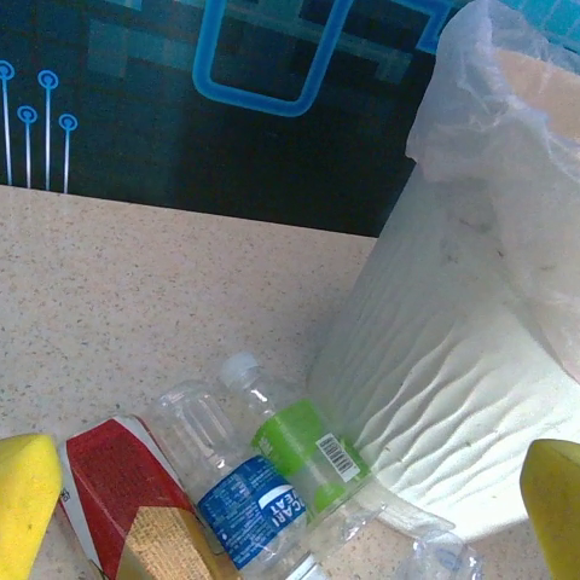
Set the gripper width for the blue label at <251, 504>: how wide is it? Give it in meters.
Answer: Measured across, the blue label at <251, 504> comes to 0.053 m.
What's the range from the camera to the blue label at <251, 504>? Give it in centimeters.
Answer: The estimated depth of the blue label at <251, 504> from the camera is 28.9 cm.
